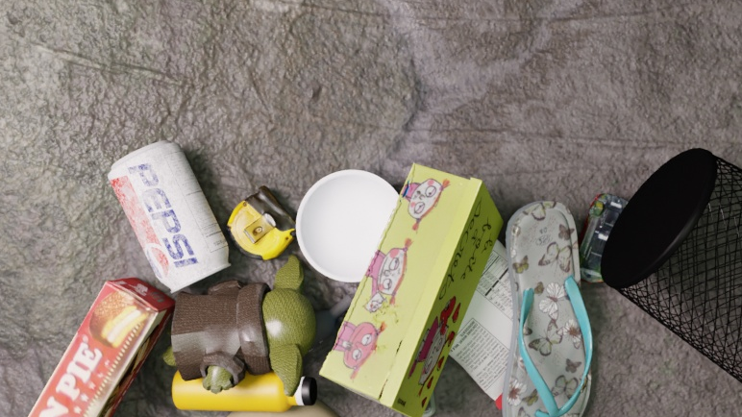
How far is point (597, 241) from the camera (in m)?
0.873
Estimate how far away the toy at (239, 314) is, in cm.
86.6
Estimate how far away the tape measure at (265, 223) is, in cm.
89.4
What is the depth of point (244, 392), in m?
0.871
